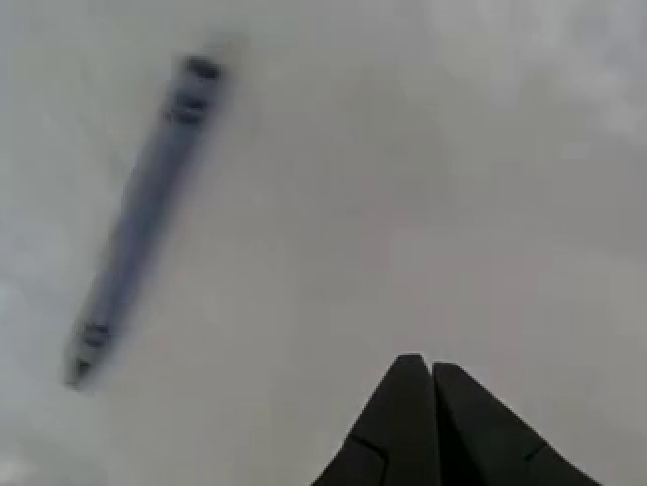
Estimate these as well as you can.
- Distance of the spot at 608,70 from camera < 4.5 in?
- No
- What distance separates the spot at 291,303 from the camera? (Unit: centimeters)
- Approx. 17.4 cm
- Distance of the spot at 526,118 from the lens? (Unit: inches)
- Approx. 6.2 in
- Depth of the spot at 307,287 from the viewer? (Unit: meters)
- Approx. 0.172 m
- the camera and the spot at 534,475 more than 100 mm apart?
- No
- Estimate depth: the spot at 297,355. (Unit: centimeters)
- Approx. 17.8 cm
